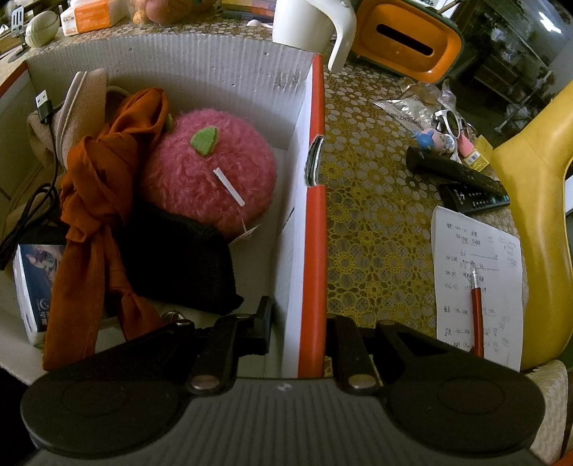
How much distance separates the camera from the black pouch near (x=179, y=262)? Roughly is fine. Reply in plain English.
I'd estimate 135 millimeters.
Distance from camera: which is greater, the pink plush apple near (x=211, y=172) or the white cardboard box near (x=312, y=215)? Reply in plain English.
The pink plush apple, it's more distant.
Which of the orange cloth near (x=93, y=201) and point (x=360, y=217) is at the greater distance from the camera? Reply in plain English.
Point (x=360, y=217), it's more distant.
